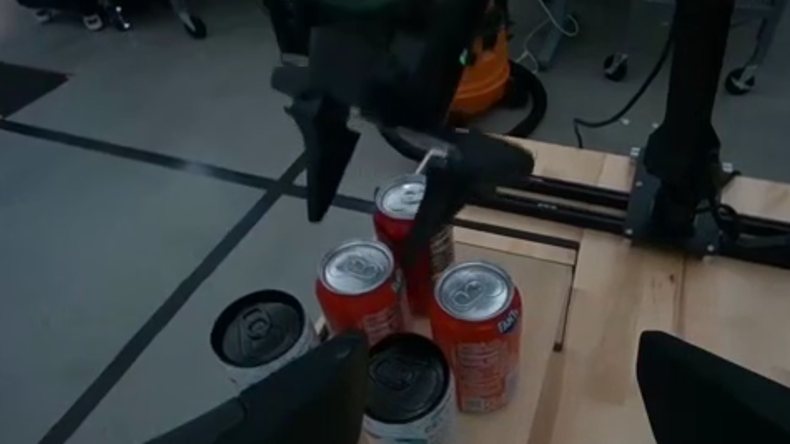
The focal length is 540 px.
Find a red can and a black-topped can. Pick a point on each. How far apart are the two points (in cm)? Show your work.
Red can: pixel (361, 295), depth ≈ 35.3 cm
Black-topped can: pixel (409, 419), depth ≈ 26.8 cm
Difference in the image plane ≈ 6.9 cm
Depth difference = 35.3 − 26.8 = 8.5 cm
Straight-line distance = √(difference in the image plane² + depth difference²) = √(6.9² + 8.5²) = 10.9 cm
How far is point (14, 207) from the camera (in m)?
2.162
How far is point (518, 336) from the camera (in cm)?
37.8
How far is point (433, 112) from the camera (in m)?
0.328
